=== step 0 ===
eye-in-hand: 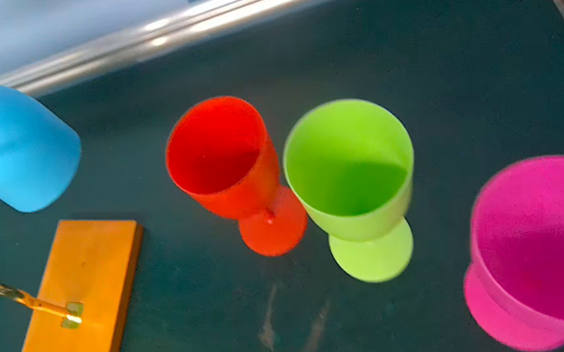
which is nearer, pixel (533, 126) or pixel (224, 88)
pixel (533, 126)

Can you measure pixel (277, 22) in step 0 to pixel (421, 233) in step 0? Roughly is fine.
318 millimetres

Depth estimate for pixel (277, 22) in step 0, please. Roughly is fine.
596 millimetres

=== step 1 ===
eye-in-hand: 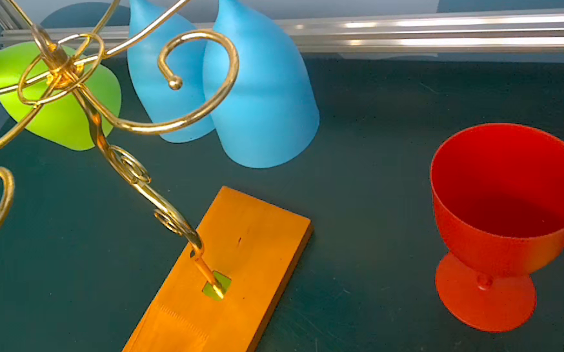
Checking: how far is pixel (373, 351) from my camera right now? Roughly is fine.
433 millimetres

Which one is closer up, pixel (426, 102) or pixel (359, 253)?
pixel (359, 253)

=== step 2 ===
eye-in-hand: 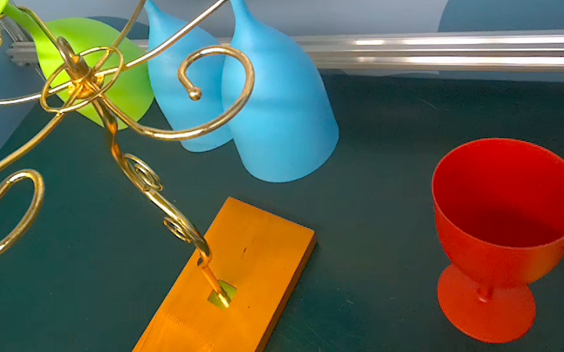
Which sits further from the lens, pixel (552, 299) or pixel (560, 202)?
pixel (552, 299)

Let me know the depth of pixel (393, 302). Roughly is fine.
470 millimetres

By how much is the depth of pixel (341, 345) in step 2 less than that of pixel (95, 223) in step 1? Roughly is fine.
129 millimetres

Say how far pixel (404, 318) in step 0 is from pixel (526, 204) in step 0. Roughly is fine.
167 millimetres

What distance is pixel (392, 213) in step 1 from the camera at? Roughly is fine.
505 millimetres

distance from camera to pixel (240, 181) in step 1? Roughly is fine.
571 millimetres

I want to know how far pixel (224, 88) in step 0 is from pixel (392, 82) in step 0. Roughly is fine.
204 millimetres

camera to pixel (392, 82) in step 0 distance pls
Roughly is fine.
517 millimetres

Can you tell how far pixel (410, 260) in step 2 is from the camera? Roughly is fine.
493 millimetres

